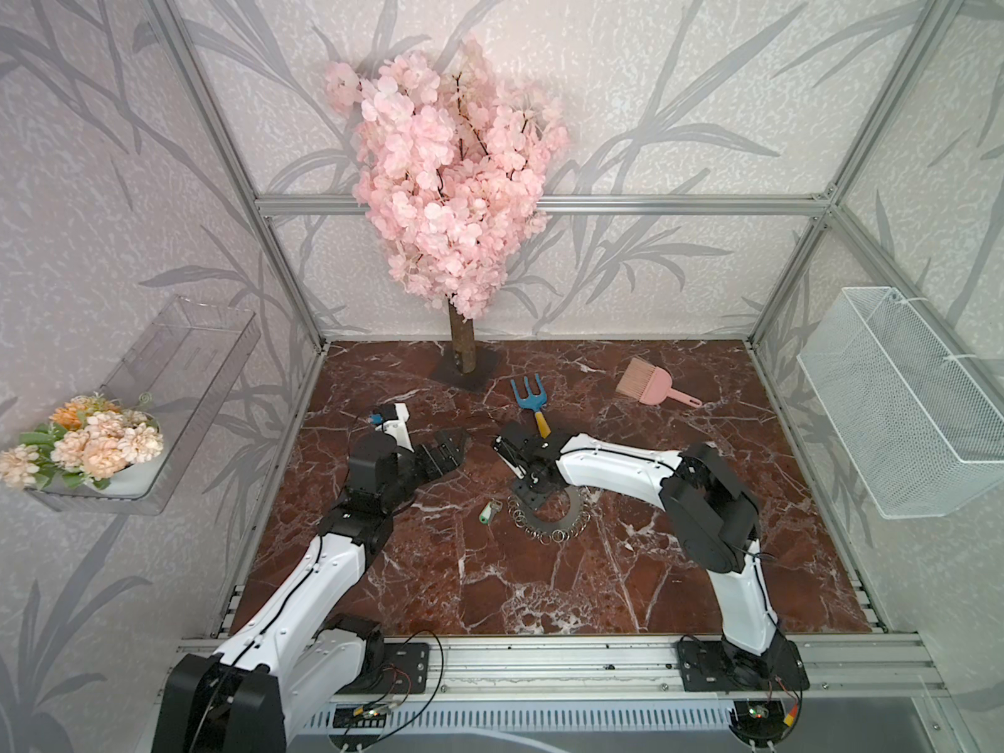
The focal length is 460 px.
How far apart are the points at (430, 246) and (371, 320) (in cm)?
59.9
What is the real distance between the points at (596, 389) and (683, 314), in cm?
32.9
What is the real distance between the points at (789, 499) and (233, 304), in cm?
119.9
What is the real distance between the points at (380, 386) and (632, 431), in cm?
61.3
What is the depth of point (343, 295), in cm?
116.1
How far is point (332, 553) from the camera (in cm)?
55.4
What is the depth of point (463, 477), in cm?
97.6
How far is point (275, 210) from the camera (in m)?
0.955
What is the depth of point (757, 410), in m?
1.093
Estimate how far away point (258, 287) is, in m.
1.011
